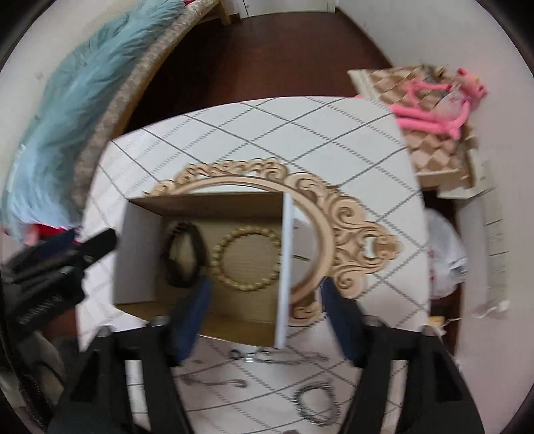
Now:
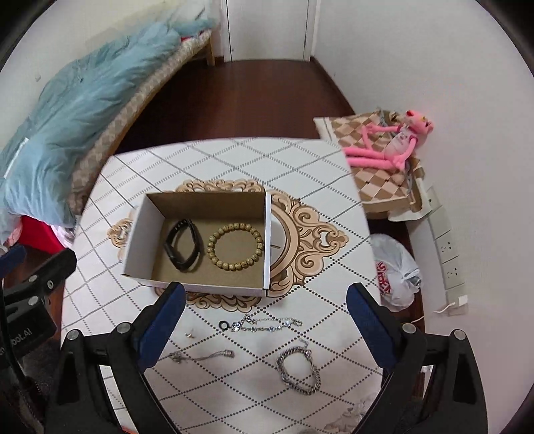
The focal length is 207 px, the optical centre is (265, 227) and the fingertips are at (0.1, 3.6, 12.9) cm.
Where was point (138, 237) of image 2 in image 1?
[126, 251]
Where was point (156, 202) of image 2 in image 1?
[144, 205]
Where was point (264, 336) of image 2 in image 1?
[282, 369]
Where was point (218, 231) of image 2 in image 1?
[226, 237]
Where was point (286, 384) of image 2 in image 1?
[302, 415]
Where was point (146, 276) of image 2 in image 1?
[145, 294]
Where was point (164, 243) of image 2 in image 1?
[161, 255]
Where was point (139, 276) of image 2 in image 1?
[130, 299]
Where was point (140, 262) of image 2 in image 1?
[133, 282]
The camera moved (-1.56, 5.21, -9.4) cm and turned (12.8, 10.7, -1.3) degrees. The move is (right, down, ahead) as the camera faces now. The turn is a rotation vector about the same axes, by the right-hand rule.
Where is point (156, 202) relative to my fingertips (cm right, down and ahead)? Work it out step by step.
In image 1: (144, 205)
Lens distortion: significant, but it mostly cancels in the depth
With the camera's turn undone = (144, 205) rotated by (-12.8, -10.7, 1.3) degrees = (85, 248)
Disparity in x = 85 - 156 = -71 px
Pixels from centre = 85 - 265 = -180 px
Depth = (focal length * move right - pixels from centre * move ahead) / disparity = (207 * (-1.56) - (-180) * (-9.4)) / (-71) = (-322.92 - 1692) / (-71) = -2014.92 / (-71) = 28.4 cm
Right of the camera: about -16.8 cm
Down from the camera: about -3.8 cm
Offset = (right, down, depth) - fingertips = (-16.8, -3.8, 28.4) - (0.1, 3.6, 12.9) = (-16.9, -7.4, 15.5) cm
Is that point where the fingertips would close? no
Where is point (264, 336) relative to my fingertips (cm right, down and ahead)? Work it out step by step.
In image 1: (282, 369)
Lens distortion: too large to triangulate
Depth by eye: about 24.2 cm
Right of the camera: about -0.2 cm
Down from the camera: about 14.2 cm
Offset = (right, down, depth) - fingertips = (-0.2, 14.2, 24.2) - (0.1, 3.6, 12.9) = (-0.3, 10.6, 11.3) cm
Is that point where the fingertips would close? no
